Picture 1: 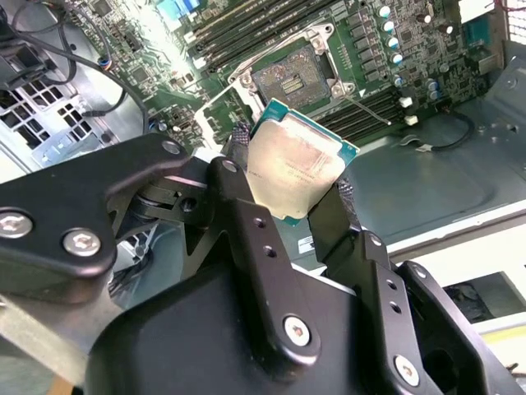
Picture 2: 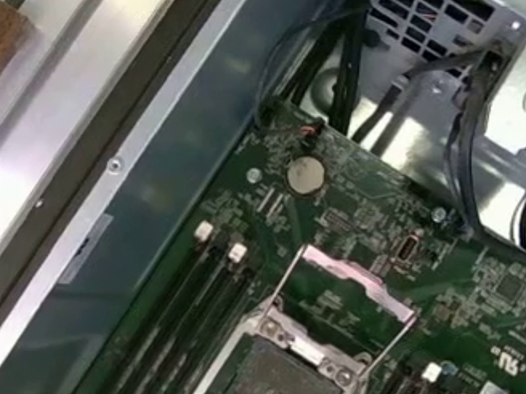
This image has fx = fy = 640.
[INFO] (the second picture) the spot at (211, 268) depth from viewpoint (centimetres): 33.3
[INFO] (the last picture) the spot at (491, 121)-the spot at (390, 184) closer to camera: spot at (491, 121)
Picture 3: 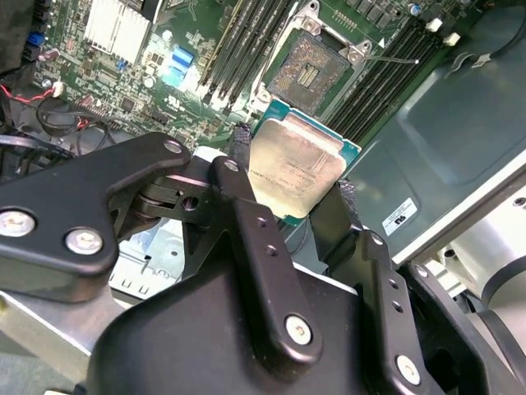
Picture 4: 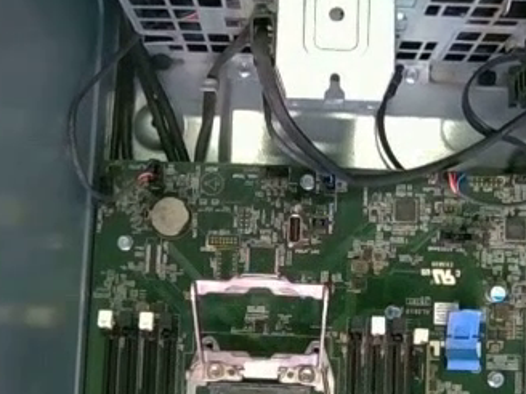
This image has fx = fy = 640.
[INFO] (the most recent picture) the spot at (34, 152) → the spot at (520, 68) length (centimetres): 21.3
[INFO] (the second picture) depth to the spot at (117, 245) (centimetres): 26.3
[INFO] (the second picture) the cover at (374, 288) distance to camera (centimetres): 33.0
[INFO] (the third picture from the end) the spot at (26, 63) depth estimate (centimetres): 38.2
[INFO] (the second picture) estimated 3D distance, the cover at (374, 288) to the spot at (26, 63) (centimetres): 23.9
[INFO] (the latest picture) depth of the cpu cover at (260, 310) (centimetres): 32.7
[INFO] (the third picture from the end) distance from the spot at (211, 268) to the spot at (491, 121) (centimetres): 15.6
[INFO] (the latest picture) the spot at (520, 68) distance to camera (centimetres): 28.9
